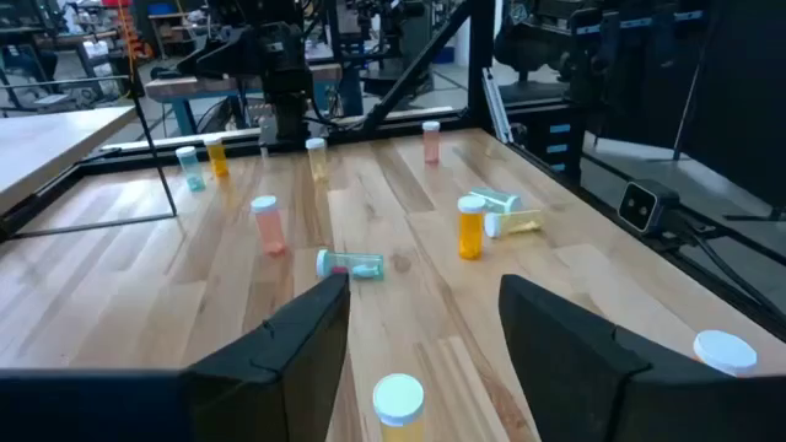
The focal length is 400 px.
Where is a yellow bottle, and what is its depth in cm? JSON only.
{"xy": [470, 203], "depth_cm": 38.1}
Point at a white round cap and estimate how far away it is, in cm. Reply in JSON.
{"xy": [399, 394], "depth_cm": 20.5}
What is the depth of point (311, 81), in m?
0.697
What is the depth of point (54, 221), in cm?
53.7
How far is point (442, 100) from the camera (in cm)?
365.3
